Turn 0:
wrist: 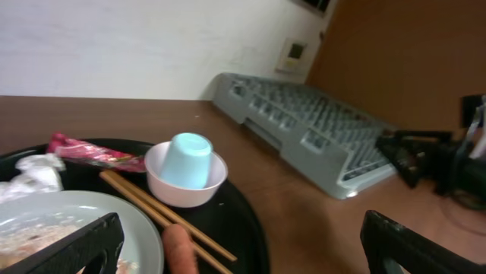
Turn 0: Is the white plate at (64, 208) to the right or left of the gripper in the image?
Left.
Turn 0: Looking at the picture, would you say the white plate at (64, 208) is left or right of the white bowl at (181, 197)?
Left.
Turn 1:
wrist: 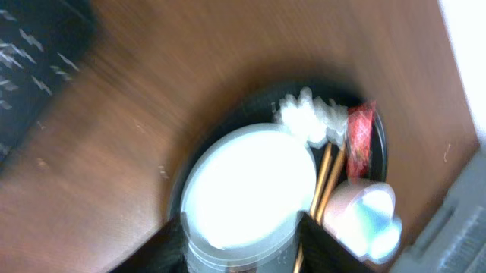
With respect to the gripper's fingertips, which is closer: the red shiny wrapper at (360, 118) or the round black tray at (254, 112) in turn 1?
The round black tray.
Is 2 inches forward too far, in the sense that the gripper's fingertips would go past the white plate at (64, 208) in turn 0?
No.
